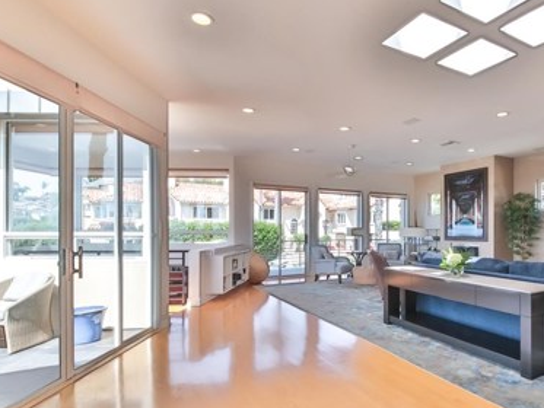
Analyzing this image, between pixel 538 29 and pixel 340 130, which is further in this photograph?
pixel 340 130

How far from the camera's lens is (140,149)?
15.3 feet

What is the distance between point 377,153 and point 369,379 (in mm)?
5717

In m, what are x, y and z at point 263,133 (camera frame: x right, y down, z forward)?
(-0.06, -1.15, 6.39)

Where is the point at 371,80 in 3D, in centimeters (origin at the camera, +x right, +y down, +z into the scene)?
(109, -130, 390)

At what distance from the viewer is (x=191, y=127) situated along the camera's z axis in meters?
6.25

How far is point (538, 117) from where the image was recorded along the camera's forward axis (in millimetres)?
4636

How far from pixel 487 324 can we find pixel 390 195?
7018 mm

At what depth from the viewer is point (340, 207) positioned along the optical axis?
9828mm

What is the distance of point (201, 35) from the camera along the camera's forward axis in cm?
328

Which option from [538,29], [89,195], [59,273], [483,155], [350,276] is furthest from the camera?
[350,276]

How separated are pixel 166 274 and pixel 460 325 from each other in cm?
359

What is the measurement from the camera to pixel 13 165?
142 inches

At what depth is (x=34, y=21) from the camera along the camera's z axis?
310 cm

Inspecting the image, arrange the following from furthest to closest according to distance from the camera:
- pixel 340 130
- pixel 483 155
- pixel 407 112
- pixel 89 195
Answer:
pixel 483 155, pixel 340 130, pixel 407 112, pixel 89 195

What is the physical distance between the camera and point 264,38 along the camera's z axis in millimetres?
3210

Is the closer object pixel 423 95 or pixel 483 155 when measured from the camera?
pixel 423 95

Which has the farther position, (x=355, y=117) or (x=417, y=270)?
(x=355, y=117)

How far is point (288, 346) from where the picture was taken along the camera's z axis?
385cm

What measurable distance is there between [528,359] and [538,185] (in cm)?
605

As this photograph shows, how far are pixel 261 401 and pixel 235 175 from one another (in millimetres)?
6273

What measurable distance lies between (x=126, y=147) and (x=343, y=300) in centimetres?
398

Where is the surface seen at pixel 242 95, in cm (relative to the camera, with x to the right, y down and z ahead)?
(-27, -126, 462)
